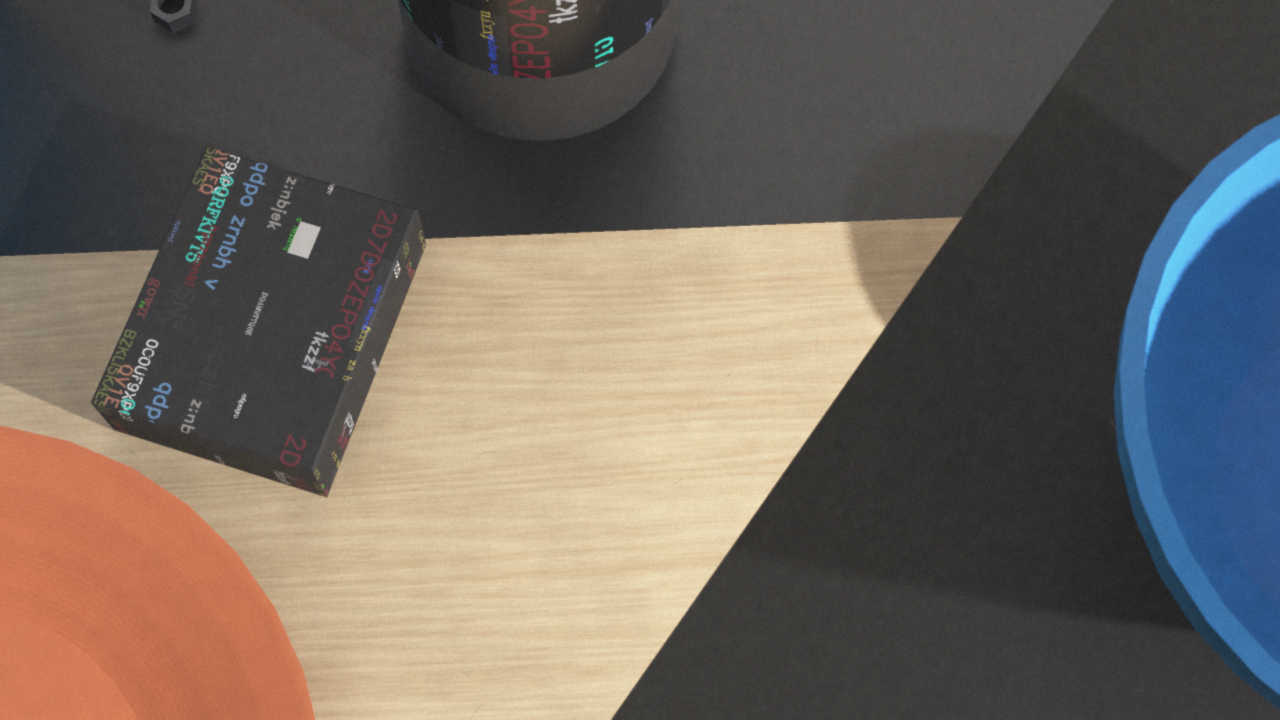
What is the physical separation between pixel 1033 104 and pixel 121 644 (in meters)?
0.324

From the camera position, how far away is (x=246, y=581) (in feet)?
1.576

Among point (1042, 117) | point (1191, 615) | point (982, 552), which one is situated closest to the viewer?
point (1191, 615)

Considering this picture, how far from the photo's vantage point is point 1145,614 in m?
0.247

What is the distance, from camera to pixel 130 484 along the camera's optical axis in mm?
489

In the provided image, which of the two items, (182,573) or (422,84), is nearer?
(182,573)

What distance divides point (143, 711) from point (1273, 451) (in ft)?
1.109

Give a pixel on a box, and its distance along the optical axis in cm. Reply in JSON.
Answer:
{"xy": [262, 321], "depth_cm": 50.3}

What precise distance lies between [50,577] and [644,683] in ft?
0.994

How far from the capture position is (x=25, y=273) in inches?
21.08

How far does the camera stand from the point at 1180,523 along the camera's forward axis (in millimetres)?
239

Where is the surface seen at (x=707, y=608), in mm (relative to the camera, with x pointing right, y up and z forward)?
(9, -35, 246)

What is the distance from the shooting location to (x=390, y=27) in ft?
1.862

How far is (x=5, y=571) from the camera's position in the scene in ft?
1.627

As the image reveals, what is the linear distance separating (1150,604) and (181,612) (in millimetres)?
313

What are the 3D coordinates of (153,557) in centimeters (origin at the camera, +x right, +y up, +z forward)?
(-13.5, -5.5, 48.9)

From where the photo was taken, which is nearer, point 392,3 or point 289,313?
point 289,313

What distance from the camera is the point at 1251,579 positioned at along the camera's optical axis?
0.804 feet
